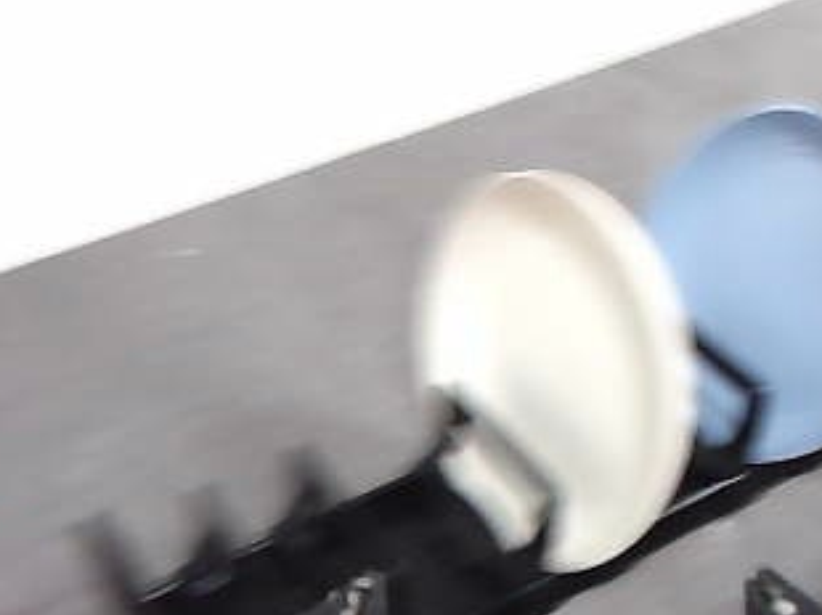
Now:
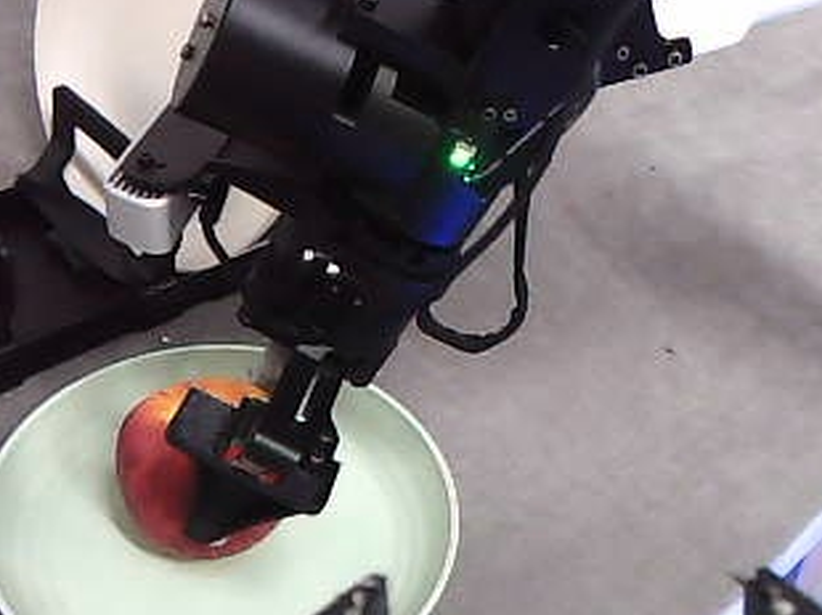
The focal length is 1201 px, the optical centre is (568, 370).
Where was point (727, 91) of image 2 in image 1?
out of view
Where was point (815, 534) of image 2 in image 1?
out of view
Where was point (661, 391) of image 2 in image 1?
out of view
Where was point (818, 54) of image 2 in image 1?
out of view
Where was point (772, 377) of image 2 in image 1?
out of view
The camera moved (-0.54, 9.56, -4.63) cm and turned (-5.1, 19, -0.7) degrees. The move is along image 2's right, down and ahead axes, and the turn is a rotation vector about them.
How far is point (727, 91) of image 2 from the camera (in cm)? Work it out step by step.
Match in image 1: out of view, so can't triangulate
Estimated depth ≈ 92.6 cm
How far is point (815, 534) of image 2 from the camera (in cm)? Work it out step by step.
Match in image 1: out of view, so can't triangulate
Estimated depth ≈ 65.1 cm
